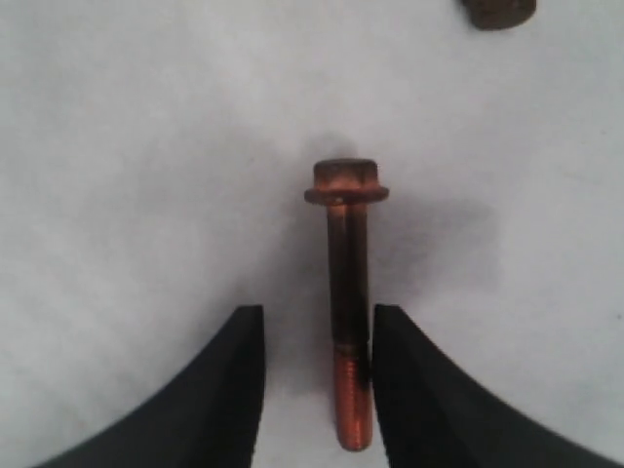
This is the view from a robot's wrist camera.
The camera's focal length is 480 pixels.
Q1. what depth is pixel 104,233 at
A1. Around 110 mm

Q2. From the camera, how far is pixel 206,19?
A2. Around 108 mm

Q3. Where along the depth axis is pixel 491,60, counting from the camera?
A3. Around 124 mm

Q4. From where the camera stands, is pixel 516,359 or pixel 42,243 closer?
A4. Pixel 42,243

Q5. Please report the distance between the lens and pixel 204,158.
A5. Around 112 mm

